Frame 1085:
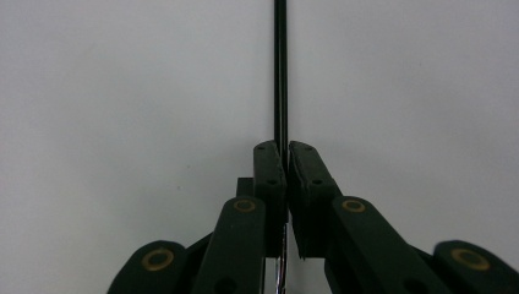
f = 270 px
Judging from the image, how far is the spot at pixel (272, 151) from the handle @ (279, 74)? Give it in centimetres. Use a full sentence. The segment joining the spot at pixel (272, 151) and the handle @ (279, 74) has a length of 4.6 cm.
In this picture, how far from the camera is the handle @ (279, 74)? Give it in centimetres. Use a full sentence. Seen from the camera, the handle @ (279, 74) lies at a depth of 12.1 cm.
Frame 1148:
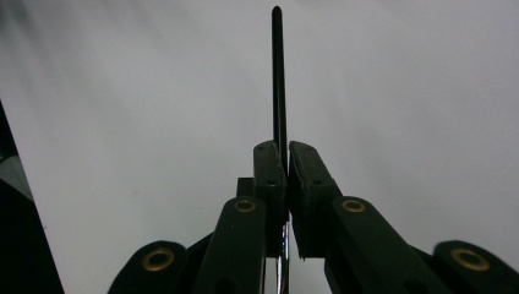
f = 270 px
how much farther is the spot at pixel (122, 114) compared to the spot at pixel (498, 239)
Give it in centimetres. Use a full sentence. Taking the spot at pixel (498, 239) as the reference, the spot at pixel (122, 114) is farther away by 5.1 cm.
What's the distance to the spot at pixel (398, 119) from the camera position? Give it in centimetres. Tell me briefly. The spot at pixel (398, 119) sits 20.5 cm from the camera.
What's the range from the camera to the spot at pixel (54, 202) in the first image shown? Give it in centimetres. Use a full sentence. The camera sees the spot at pixel (54, 202) in the first image shown at a depth of 11.8 cm.
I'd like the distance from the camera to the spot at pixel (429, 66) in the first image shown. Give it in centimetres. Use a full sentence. Looking through the camera, the spot at pixel (429, 66) in the first image shown is about 12.2 cm away.
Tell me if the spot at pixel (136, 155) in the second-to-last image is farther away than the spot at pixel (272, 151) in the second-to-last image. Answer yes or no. yes
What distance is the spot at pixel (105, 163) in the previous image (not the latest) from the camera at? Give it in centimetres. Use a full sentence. The spot at pixel (105, 163) in the previous image (not the latest) sits 11.9 cm from the camera.
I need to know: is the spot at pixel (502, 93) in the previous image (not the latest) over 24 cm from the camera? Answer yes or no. no
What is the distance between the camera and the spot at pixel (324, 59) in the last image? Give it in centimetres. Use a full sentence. The spot at pixel (324, 59) in the last image is at a depth of 22.6 cm.
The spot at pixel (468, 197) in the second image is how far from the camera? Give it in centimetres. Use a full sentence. Relative to the camera, the spot at pixel (468, 197) in the second image sits at a depth of 18.4 cm.
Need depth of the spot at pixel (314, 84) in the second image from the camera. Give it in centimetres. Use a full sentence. In camera coordinates, the spot at pixel (314, 84) in the second image has a depth of 22.0 cm.
